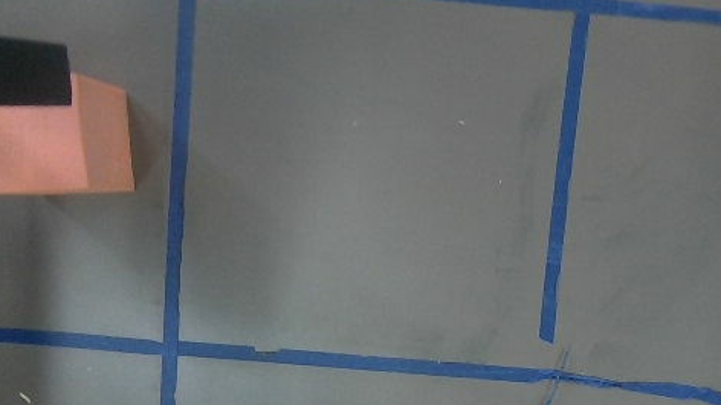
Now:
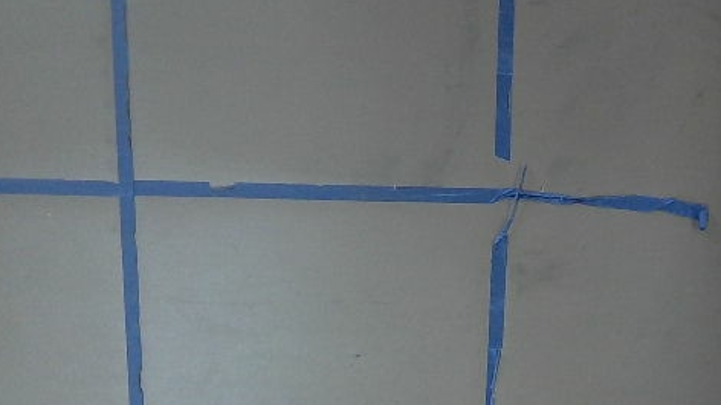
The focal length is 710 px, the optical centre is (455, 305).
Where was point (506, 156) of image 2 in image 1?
[549, 339]
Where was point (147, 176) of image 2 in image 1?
[192, 338]
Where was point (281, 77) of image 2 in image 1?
[335, 250]
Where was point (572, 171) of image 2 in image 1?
[612, 357]
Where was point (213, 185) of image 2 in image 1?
[257, 350]
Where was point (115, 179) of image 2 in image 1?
[160, 339]
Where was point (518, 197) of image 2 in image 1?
[559, 379]
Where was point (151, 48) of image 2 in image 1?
[208, 214]
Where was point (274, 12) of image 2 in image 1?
[332, 189]
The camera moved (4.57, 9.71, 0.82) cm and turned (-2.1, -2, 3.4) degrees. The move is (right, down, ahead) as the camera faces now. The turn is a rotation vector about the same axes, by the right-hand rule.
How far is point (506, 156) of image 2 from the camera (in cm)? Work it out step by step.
Same point in image 1: (549, 339)
Lens distortion: small
With the camera's turn undone = (549, 339) rotated by (2.1, 2, -3.4) degrees = (575, 307)
Disparity in y = 307 − 156 = 151 px
Pixels from centre = 307 − 305 = 2 px
Depth = (focal length × move down − pixels from centre × move ahead) ÷ disparity = (710 × 9.71 − 2 × 0.82) ÷ 151 = (6894.1 − 1.64) ÷ 151 = 6892.46 ÷ 151 = 45.6 cm
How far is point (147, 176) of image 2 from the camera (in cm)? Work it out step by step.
Same point in image 1: (192, 338)
Lens distortion: small
With the camera's turn undone = (192, 338) rotated by (2.1, 2, -3.4) degrees = (222, 326)
Disparity in y = 326 − 176 = 150 px
Pixels from centre = 326 − 305 = 21 px
Depth = (focal length × move down − pixels from centre × move ahead) ÷ disparity = (710 × 9.71 − 21 × 0.82) ÷ 150 = (6894.1 − 17.22) ÷ 150 = 6876.88 ÷ 150 = 45.8 cm
